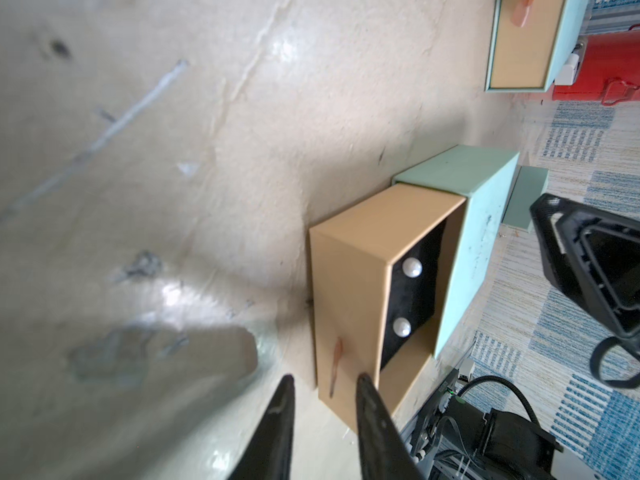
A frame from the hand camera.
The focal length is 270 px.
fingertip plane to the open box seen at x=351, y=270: 0.2 inches
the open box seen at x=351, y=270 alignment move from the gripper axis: right by 0.3 inches / up by 1.6 inches
